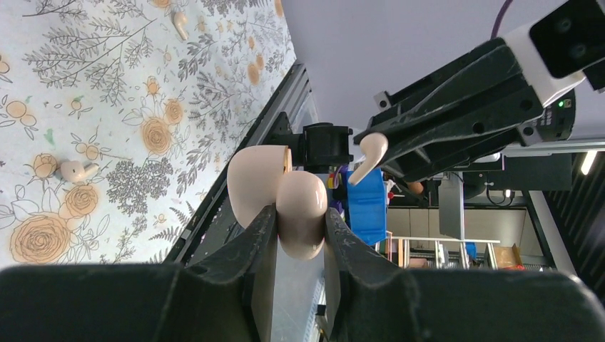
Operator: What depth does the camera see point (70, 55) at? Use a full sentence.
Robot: The distance between the lens and point (70, 55) is 25.6 centimeters.
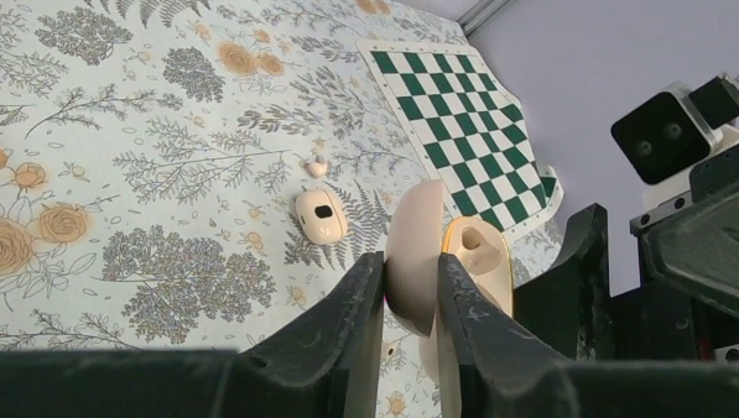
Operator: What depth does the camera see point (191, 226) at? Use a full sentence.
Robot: The distance between the lens and point (191, 226) is 43.3 centimeters.
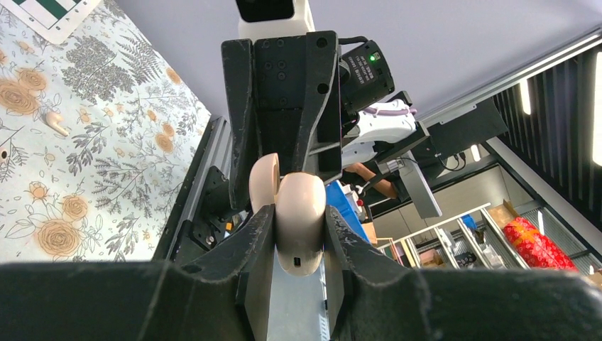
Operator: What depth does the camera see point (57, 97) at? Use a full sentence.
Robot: The distance between the lens and point (57, 97) is 39.1 centimeters.
